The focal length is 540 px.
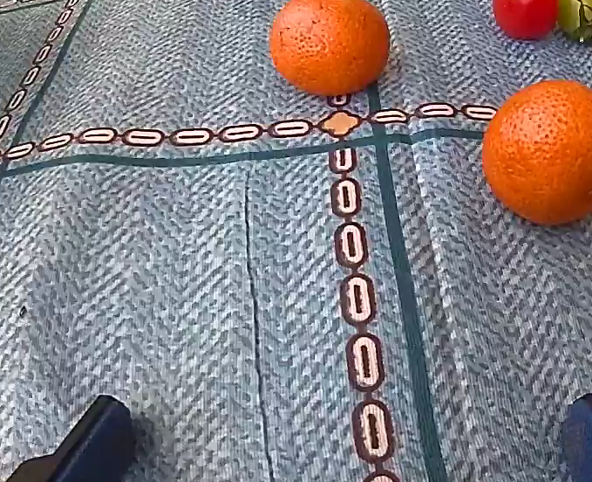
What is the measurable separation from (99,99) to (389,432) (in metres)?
0.149

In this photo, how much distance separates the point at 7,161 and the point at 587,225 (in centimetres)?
18.7

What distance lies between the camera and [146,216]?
0.492 feet

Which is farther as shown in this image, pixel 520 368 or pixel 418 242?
pixel 418 242

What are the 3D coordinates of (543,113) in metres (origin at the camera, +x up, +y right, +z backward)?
(0.031, 0.058, -0.116)

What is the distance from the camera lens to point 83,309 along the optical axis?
0.433 feet

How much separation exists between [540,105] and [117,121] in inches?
5.19

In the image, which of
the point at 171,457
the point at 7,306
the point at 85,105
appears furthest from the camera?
the point at 85,105

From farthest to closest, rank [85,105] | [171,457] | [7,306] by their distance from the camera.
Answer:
[85,105] → [7,306] → [171,457]

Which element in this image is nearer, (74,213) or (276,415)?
(276,415)

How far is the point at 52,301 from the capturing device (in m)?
0.133

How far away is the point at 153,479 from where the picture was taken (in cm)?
10.6

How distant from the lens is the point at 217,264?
5.45 inches

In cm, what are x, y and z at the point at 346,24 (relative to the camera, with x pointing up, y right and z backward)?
(6.6, 1.5, -15.5)

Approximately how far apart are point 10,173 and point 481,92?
16.4cm

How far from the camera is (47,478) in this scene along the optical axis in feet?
0.256

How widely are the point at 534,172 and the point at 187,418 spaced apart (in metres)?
0.099

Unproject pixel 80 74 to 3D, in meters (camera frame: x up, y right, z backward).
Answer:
(0.066, -0.087, -0.195)

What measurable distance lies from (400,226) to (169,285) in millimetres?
62

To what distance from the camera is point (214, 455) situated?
0.109 meters

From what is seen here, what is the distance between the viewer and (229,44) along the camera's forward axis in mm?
200

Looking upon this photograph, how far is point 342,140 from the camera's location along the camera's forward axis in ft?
0.533
